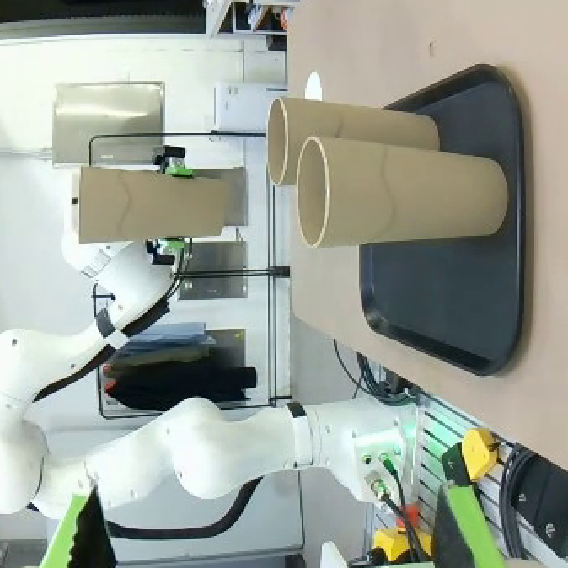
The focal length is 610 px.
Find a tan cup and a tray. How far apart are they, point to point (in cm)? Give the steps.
Tan cup: at (364, 191), depth ≈ 42.5 cm
Tray: at (447, 295), depth ≈ 57.2 cm
Difference in the image plane ≈ 12.4 cm
Depth difference = 57.2 − 42.5 = 14.7 cm
Total distance = √(difference in the image plane² + depth difference²) = √(12.4² + 14.7²) = 19.2 cm
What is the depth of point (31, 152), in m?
3.983
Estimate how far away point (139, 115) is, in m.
4.068
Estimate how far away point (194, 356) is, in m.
4.114
